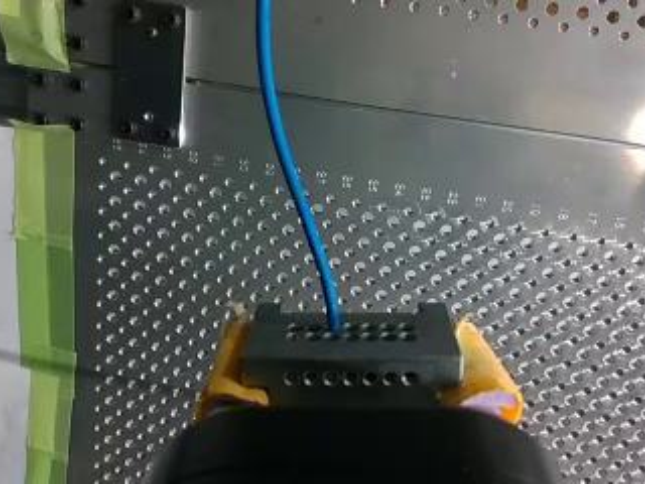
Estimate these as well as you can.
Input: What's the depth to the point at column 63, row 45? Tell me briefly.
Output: It's roughly 46.1 centimetres from the lens.
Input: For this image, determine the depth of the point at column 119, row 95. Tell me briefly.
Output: About 46.2 centimetres.
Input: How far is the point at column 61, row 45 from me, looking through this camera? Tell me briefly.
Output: Approximately 46.1 centimetres.
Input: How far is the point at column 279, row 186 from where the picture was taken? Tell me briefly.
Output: Looks like 46.5 centimetres.
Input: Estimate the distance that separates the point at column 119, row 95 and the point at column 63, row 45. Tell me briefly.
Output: Around 5.4 centimetres, point to point.
